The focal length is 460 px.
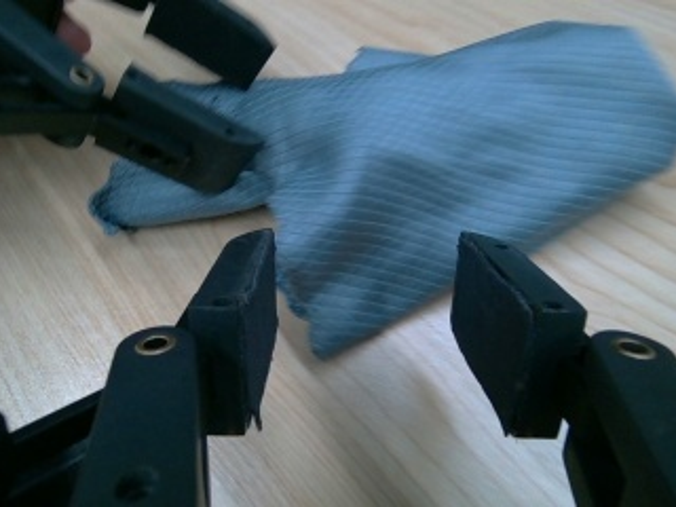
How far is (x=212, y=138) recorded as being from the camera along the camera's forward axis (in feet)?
0.36

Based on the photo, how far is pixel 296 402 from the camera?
122 mm

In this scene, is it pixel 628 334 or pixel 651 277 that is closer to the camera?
pixel 628 334

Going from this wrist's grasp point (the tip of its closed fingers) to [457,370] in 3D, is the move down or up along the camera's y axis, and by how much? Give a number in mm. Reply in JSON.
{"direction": "down", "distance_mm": 25}

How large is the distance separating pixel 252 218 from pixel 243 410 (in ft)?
0.31

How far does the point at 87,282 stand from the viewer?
14.5cm

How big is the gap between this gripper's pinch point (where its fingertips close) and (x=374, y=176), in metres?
0.03

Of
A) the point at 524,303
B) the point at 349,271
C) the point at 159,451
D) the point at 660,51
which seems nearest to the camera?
the point at 159,451

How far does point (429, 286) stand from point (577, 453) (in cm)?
5.5

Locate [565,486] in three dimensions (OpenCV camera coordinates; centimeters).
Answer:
(5.3, 5.5, 10.8)

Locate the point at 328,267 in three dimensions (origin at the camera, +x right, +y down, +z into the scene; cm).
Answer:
(-0.2, 0.3, 11.3)

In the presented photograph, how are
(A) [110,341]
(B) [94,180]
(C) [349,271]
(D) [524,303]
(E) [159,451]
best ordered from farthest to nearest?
(B) [94,180]
(A) [110,341]
(C) [349,271]
(D) [524,303]
(E) [159,451]

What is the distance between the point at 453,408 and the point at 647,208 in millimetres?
96

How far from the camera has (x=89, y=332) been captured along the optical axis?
135 millimetres

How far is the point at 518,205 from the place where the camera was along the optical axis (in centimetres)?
11.7

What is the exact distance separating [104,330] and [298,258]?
0.231 ft

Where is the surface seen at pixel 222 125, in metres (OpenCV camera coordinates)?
(-0.028, -0.031, 0.110)

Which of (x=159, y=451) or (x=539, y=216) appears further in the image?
(x=539, y=216)

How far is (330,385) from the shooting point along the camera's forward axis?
12.4cm

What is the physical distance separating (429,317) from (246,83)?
10.9cm

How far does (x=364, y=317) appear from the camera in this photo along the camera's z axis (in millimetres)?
124

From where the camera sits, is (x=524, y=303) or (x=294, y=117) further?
(x=294, y=117)

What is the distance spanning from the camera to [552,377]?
2.76 inches

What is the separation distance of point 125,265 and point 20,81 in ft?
0.21

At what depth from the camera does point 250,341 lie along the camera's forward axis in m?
0.07

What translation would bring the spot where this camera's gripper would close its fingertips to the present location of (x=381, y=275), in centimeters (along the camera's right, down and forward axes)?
(0.4, -0.1, -0.2)

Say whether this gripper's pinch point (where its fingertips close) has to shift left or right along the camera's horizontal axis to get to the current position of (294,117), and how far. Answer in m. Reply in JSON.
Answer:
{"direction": "left", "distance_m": 0.019}
